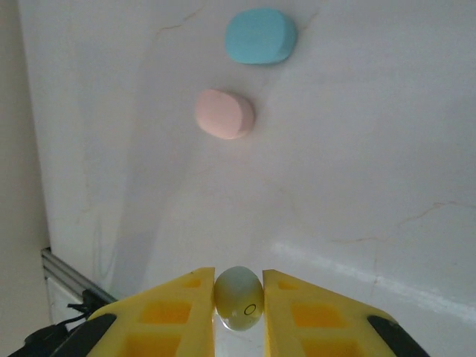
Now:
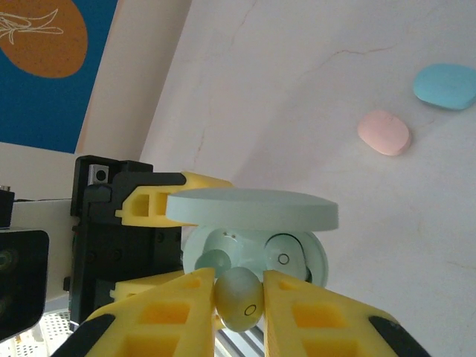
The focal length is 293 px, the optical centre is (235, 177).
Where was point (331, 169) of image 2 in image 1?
[198, 169]
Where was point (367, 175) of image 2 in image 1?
[231, 166]
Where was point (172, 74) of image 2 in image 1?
[37, 111]
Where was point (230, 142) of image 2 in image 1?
[108, 169]
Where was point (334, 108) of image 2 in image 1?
[176, 99]
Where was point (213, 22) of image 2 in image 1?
[47, 39]
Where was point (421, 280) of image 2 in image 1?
[316, 269]
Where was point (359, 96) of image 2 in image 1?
[193, 76]
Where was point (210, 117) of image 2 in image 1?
[83, 148]
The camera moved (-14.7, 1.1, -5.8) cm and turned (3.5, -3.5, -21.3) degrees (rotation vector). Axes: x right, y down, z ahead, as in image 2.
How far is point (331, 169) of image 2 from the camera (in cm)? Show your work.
Match in image 1: (198, 169)
Lens distortion: small
Corrected for the turn = (198, 169) rotated by (-3.5, 3.5, 21.3) degrees = (218, 177)
Shift in x = 218 - 331 = -113 px
Pixels from centre = 218 - 235 = -17 px
Depth = (focal length · move right - pixels from centre · move ahead) / shift = (293 · (-14.7) - (-17) · (-5.8)) / (-113) = (-4307.1 - 98.6) / (-113) = -4405.7 / (-113) = 39.0 cm
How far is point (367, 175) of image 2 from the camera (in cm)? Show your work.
Match in image 1: (231, 166)
Lens distortion: small
Corrected for the turn = (231, 166) rotated by (-3.5, 3.5, 21.3) degrees = (249, 186)
Shift in x = 249 - 367 = -118 px
Pixels from centre = 249 - 235 = 14 px
Depth = (focal length · move right - pixels from centre · move ahead) / shift = (293 · (-14.7) - 14 · (-5.8)) / (-118) = (-4307.1 - (-81.2)) / (-118) = -4225.9 / (-118) = 35.8 cm
